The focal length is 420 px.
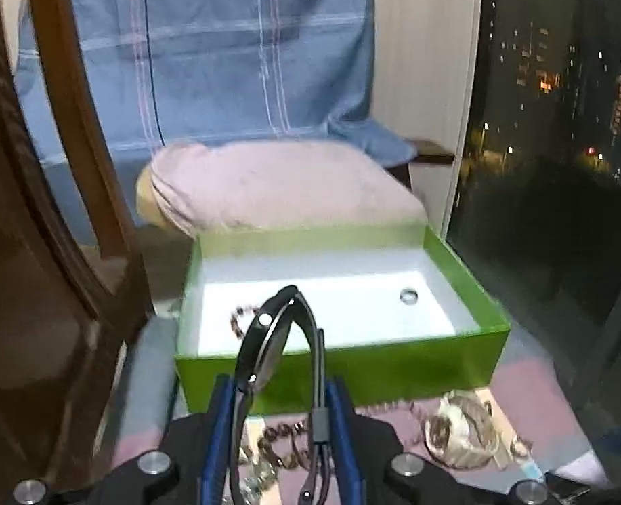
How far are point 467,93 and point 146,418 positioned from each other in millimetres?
1267

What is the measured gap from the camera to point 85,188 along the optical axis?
0.314 m

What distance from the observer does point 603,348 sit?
734 mm

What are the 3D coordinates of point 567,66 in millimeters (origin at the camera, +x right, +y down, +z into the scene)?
(649, -472, 820)

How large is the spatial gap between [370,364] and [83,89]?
1.049ft

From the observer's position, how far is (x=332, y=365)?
30.4 cm

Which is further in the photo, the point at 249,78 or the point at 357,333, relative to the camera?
the point at 249,78

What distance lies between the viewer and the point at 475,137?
49.38 inches

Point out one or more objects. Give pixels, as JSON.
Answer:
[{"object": "black bracelet", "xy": [279, 364]}]

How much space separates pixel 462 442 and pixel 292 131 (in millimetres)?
912

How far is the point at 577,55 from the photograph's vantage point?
0.775 m

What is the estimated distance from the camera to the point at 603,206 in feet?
2.528

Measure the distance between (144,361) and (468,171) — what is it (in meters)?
1.243

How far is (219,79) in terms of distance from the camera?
976mm

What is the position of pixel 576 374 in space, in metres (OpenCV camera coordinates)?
(0.654, 0.281, 0.831)

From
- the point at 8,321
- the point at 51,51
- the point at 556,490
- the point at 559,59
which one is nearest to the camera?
the point at 8,321

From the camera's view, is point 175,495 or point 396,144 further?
point 396,144

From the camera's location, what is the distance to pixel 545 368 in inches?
14.63
